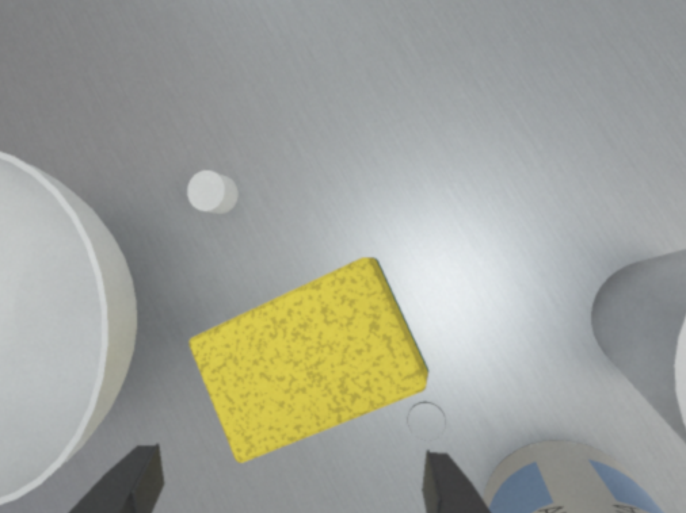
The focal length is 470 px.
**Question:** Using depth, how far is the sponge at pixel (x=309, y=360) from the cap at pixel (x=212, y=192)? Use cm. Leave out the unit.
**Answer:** 10.3

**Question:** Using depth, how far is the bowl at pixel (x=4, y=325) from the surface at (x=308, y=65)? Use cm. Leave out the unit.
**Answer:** 24.7

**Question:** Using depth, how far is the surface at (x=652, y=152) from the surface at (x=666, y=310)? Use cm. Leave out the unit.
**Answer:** 12.2

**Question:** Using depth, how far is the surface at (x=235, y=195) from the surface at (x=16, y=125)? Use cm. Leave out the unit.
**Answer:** 16.3

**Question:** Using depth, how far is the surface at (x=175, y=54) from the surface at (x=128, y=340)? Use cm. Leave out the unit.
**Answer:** 16.7

